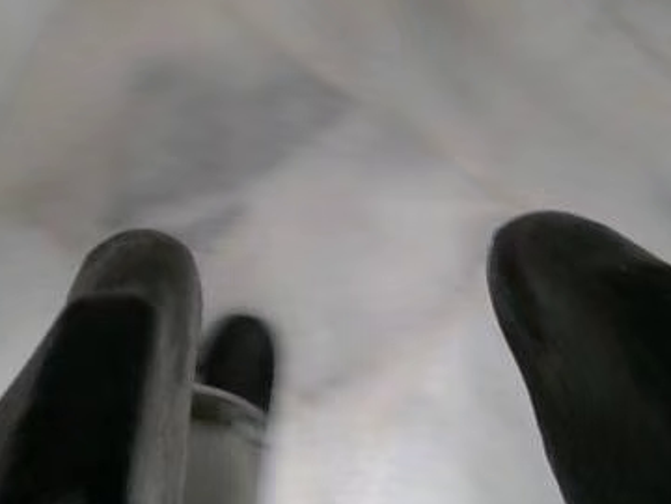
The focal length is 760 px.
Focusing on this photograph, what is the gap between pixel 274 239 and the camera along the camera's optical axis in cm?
65.1

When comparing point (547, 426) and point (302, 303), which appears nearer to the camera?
point (547, 426)

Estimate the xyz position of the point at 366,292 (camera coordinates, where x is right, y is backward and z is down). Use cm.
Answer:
(2.6, -65.7, 3.4)

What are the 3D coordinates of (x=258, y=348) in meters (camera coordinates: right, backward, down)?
(-0.065, -0.626, 0.080)

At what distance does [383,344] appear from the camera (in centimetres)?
65.7

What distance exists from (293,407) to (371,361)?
7.8 centimetres

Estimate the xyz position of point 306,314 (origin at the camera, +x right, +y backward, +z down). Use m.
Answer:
(-0.026, -0.652, 0.054)

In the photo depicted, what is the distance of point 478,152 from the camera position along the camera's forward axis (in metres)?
0.672

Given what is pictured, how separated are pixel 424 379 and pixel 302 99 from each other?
0.867 ft

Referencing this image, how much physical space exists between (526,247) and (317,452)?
1.907 feet

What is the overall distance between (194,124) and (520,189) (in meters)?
0.292

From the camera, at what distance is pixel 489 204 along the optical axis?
0.670 meters

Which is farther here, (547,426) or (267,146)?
(267,146)

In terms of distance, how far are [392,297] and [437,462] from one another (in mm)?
146

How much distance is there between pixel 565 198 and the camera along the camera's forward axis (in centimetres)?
68.4

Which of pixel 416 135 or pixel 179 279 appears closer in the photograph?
pixel 179 279

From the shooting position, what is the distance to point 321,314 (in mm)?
653

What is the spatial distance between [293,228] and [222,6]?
0.210 meters

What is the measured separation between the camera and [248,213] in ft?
2.132

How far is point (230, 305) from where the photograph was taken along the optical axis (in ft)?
2.123

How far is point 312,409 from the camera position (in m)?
0.651
